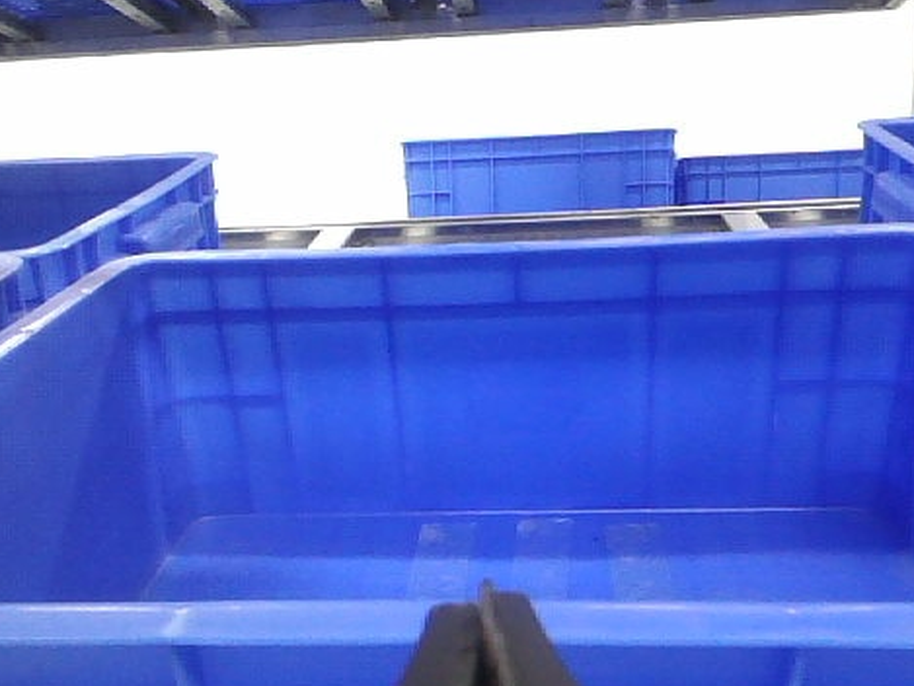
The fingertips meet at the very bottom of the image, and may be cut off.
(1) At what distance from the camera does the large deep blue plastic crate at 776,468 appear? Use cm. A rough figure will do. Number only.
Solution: 53
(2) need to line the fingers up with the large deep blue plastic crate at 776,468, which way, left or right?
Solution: right
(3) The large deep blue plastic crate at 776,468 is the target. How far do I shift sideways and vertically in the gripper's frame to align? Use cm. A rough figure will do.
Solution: 17 right / 15 down
